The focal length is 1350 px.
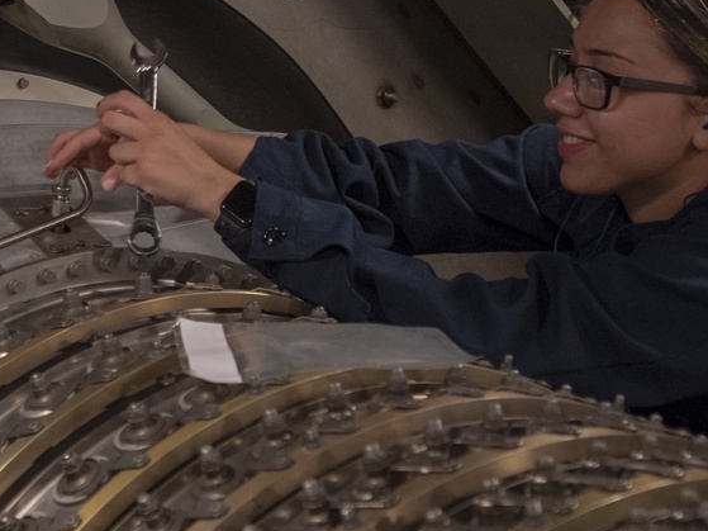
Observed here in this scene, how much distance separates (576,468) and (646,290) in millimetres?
422

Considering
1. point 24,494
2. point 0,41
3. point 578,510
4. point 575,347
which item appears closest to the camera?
point 578,510

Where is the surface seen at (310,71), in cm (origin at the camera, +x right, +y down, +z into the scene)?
(-6, -26, 179)

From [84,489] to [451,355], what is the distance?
1.00ft

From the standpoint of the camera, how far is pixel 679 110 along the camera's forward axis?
128 cm

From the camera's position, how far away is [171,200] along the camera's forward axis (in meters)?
1.19

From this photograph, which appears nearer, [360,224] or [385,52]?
[360,224]

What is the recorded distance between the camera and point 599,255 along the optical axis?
1274mm

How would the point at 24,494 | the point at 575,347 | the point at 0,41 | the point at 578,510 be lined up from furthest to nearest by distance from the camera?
the point at 0,41
the point at 575,347
the point at 24,494
the point at 578,510

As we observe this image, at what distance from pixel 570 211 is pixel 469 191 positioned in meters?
0.11

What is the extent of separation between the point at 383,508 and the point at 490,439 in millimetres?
94

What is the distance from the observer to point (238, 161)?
1.39 m

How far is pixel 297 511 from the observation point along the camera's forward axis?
80 cm

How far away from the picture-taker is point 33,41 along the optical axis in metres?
1.55

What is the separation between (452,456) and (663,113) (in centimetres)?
58

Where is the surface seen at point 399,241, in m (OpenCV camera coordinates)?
(0.05, -0.03, 1.52)

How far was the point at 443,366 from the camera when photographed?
984mm

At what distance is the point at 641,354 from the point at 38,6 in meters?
0.69

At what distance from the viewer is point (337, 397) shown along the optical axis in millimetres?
900

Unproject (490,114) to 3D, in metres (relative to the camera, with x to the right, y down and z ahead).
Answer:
(0.19, -0.21, 1.92)

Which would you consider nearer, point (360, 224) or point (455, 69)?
point (360, 224)

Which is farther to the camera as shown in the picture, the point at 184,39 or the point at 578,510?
the point at 184,39

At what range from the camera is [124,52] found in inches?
56.6
